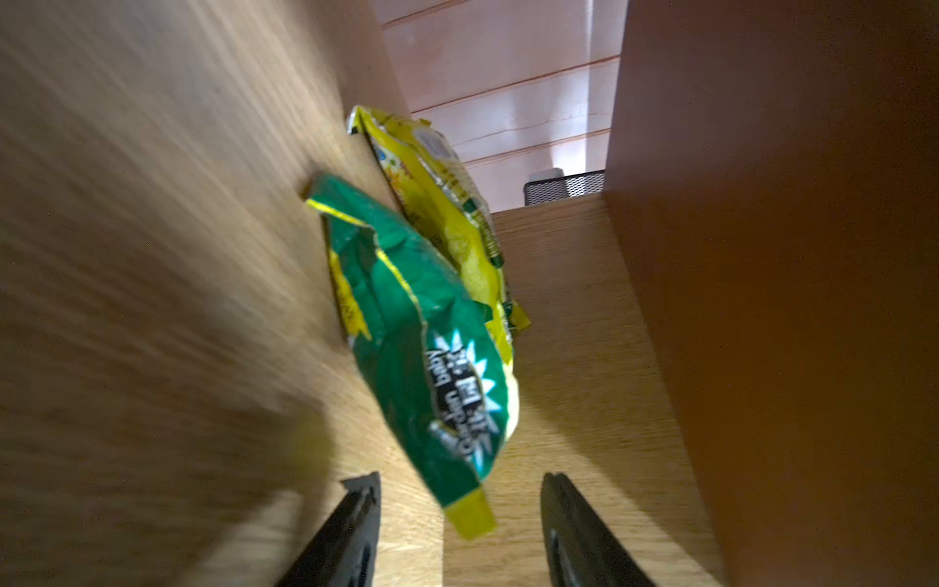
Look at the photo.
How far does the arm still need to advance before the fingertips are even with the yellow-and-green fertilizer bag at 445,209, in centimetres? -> 8.6cm forward.
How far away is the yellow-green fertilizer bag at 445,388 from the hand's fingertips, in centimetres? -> 3.1cm in a straight line.
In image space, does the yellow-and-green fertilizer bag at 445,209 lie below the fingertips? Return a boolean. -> False.
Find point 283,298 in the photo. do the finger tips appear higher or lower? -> In the photo, the finger tips appear lower than point 283,298.
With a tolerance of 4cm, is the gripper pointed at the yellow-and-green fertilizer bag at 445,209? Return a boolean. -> false
